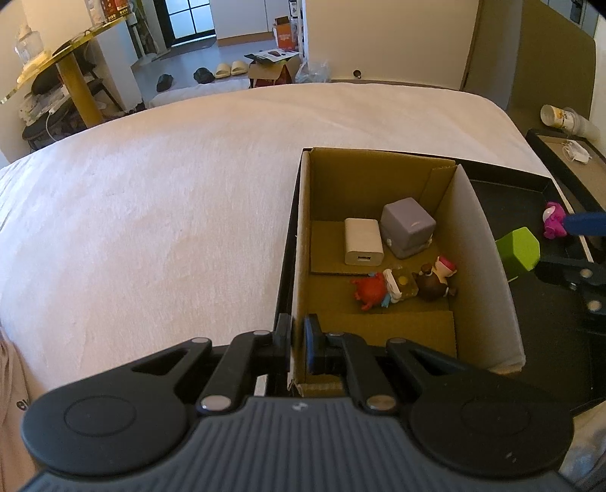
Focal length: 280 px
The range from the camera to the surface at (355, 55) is 1215mm.
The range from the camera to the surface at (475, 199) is 217mm.
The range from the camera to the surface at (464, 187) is 231mm.
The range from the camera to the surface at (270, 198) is 357mm.
